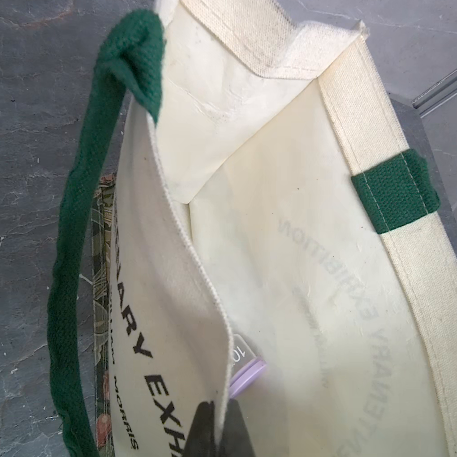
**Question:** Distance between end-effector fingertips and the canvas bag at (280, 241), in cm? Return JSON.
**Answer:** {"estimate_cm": 16.7}

